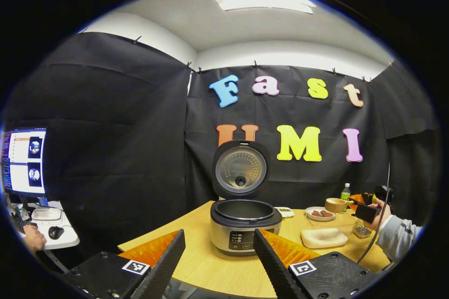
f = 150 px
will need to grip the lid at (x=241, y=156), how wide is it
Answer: Approximately 0.195 meters.
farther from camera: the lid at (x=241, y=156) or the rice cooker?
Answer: The lid sits farther back.
